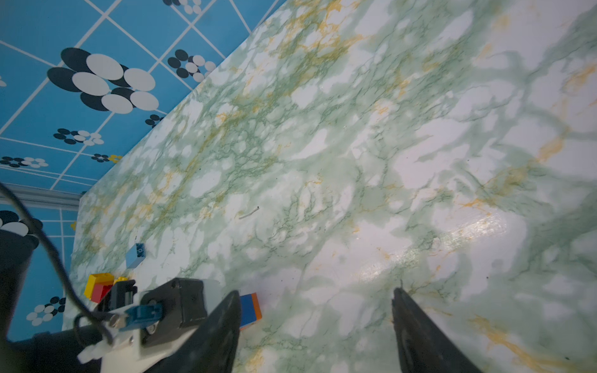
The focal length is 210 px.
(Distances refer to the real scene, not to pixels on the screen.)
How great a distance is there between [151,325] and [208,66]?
1.700 feet

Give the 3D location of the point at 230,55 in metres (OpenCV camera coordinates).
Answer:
(-0.145, -0.266, 0.462)

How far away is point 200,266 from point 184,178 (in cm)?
17.1

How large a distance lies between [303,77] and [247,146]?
5.60 inches

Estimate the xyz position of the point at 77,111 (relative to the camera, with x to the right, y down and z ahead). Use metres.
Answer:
(-0.530, -0.168, 0.540)

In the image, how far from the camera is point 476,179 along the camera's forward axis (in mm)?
202

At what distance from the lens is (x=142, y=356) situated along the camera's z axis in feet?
0.501

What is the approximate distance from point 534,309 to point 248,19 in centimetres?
61.8

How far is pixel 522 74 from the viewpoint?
20.1cm

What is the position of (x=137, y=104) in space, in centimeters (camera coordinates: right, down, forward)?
(-40.9, -19.7, 56.3)

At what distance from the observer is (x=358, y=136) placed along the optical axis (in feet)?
0.898

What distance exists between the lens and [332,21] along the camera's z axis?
34.3 cm

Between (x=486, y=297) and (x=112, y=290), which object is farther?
(x=112, y=290)

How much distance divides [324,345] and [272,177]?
0.685 ft

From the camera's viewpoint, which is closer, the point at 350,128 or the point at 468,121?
the point at 468,121

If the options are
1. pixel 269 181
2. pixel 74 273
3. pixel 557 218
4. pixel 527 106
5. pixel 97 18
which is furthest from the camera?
pixel 74 273

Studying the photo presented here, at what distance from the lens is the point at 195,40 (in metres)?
0.478

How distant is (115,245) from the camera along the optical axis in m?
0.499

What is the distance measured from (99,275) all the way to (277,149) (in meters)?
0.468

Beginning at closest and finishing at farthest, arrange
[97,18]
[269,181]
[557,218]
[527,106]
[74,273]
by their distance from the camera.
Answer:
[557,218], [527,106], [269,181], [97,18], [74,273]

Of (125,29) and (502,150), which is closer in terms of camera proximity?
(502,150)

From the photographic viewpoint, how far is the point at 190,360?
0.211 ft

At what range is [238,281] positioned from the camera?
312 millimetres
